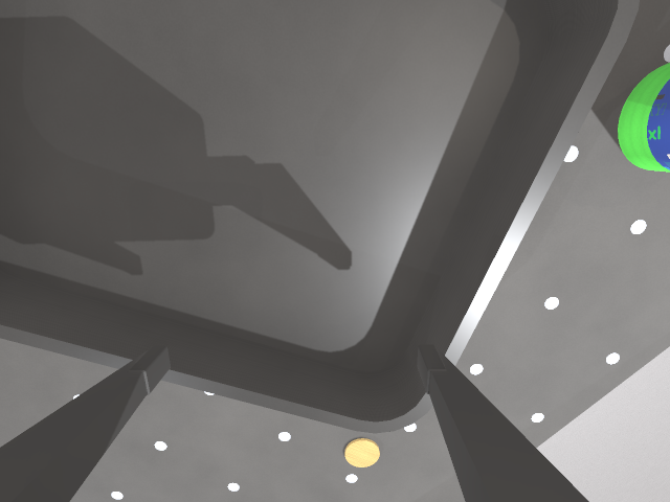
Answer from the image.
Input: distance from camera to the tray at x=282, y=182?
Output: approximately 156 millimeters
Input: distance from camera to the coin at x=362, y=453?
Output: approximately 208 millimeters
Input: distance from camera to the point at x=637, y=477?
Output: approximately 1349 millimeters
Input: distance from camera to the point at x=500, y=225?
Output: approximately 133 millimeters
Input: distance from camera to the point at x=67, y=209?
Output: approximately 159 millimeters
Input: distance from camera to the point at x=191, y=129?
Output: approximately 149 millimeters
